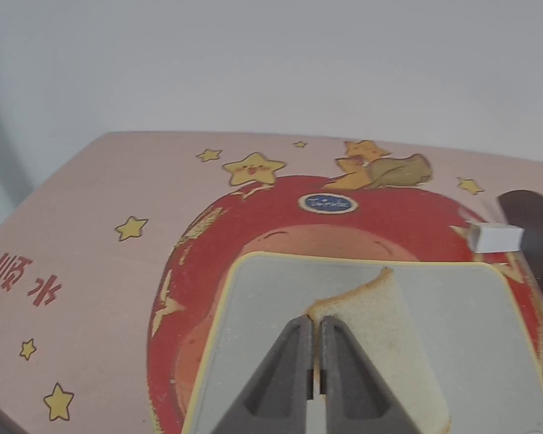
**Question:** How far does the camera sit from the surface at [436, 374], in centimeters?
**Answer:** around 14.3 centimeters

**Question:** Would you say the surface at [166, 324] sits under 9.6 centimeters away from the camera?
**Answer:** no

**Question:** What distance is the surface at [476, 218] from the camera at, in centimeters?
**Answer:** around 25.2 centimeters

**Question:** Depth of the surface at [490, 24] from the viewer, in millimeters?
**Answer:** around 227 millimeters

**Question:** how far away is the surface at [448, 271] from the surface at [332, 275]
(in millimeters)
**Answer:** around 113 millimeters

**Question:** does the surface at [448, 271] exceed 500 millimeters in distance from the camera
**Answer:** no

